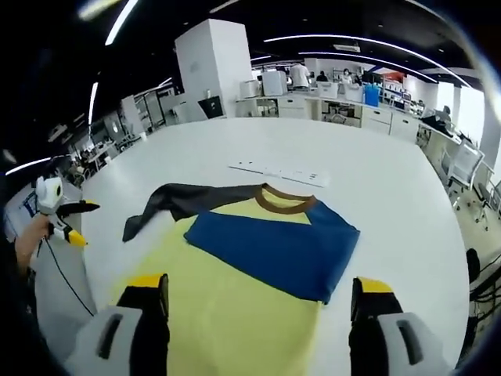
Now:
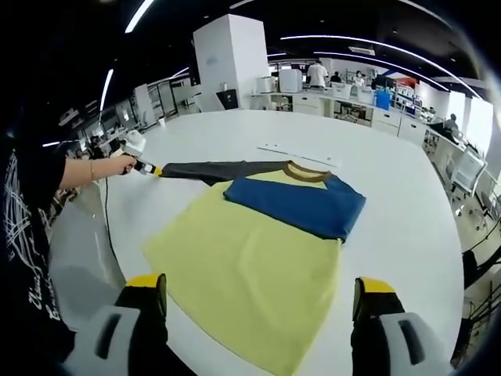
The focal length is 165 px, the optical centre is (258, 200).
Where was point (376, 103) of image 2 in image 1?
[365, 100]
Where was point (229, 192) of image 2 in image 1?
[190, 234]
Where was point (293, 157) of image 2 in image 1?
[269, 177]
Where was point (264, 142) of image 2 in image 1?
[238, 159]
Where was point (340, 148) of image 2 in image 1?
[328, 159]
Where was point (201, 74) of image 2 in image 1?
[184, 82]
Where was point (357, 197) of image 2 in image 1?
[348, 233]
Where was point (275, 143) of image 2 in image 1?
[249, 160]
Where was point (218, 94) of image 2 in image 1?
[200, 102]
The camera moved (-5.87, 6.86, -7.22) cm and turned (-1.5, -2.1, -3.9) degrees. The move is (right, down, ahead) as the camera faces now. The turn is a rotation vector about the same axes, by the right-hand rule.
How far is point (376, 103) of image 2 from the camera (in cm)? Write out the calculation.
Same point in image 1: (365, 100)
Lens distortion: too large to triangulate
Depth by eye ≈ 146.6 cm
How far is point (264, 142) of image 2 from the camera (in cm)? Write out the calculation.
Same point in image 1: (238, 159)
Lens distortion: small
Corrected for the turn = (238, 159) rotated by (1.5, 2.1, 3.9) degrees = (247, 153)
Parallax in x = 247 - 264 = -17 px
Pixels from centre = 247 - 258 = -11 px
Depth = (focal length × move right - pixels from centre × move ahead) / parallax = (165 × (-5.87) - (-11) × (-7.22)) / (-17) = (-968.55 - 79.42) / (-17) = -1047.97 / (-17) = 61.6 cm
